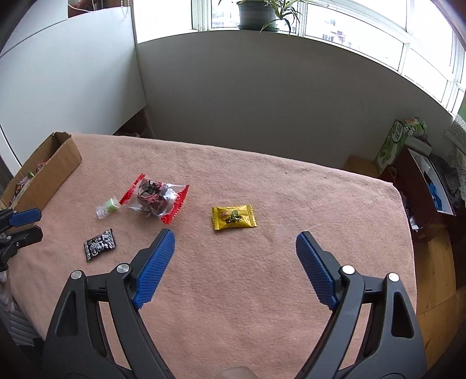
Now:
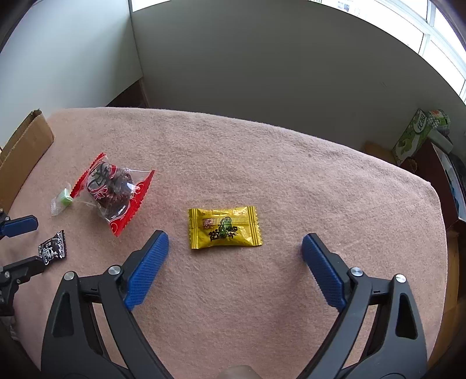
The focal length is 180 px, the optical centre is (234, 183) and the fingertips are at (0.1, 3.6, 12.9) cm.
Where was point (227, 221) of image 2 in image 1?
[235, 213]
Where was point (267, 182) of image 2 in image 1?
[258, 191]
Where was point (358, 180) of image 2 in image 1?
[321, 186]
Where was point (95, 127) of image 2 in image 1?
[124, 153]
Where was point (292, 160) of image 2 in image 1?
[274, 176]
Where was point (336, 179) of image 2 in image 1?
[304, 186]
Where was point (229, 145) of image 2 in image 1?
[232, 168]
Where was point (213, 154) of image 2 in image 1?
[222, 175]
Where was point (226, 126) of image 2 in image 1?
[229, 155]
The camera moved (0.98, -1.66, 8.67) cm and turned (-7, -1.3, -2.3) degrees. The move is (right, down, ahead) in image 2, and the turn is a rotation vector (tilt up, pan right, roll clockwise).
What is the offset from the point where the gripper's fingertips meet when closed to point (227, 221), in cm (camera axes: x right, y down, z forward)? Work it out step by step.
Match in image 1: (235, 213)
Lens distortion: small
With the camera's turn undone = (235, 213) rotated by (7, 1.3, 2.3) degrees = (238, 191)
Shift in y = 191 − 221 = -30 px
Pixels from centre = 191 − 183 = 8 px
Depth = (focal length × move down − pixels from centre × move ahead) ÷ shift = (180 × (-1.66) − 8 × 8.67) ÷ (-30) = (-298.8 − 69.36) ÷ (-30) = -368.16 ÷ (-30) = 12.3 cm
Right of the camera = (x − centre x) × depth ÷ focal length = (227 − 234) × 12.3 ÷ 180 = -0.5 cm
Down from the camera = (y − centre y) × depth ÷ focal length = (221 − 183) × 12.3 ÷ 180 = 2.6 cm
From the fingertips = (right, down, depth) − fingertips = (-0.5, 2.6, 12.3) − (0.1, 3.6, 12.9) = (-0.6, -1.0, -0.6) cm
Would the fingertips close on that exact spot? maybe
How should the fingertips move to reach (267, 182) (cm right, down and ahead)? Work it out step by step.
Match in image 1: (258, 191)
Lens distortion: too large to triangulate
Estimated depth ≈ 14.2 cm
Right of the camera = (x − centre x) × depth ÷ focal length = (267 − 234) × 14.2 ÷ 180 = 2.6 cm
Down from the camera = (y − centre y) × depth ÷ focal length = (182 − 183) × 14.2 ÷ 180 = -0.1 cm
From the fingertips = (right, down, depth) − fingertips = (2.6, -0.1, 14.2) − (0.1, 3.6, 12.9) = (2.5, -3.7, 1.3) cm
Would the fingertips close on that exact spot? no
